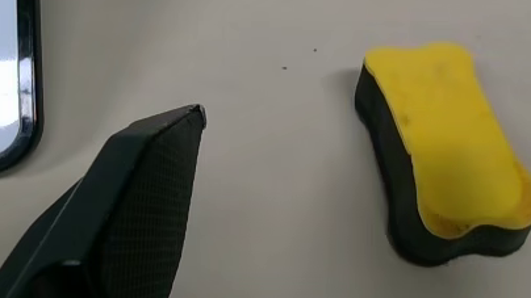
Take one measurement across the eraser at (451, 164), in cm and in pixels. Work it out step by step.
Physical size ≈ 6.7 cm
Opposite edges: (420, 46), (474, 253)
Size in pixels = √((474 - 420)² + (253 - 46)²) = 214 px
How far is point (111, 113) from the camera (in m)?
0.171
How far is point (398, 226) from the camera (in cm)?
14.2
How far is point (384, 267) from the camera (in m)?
0.145
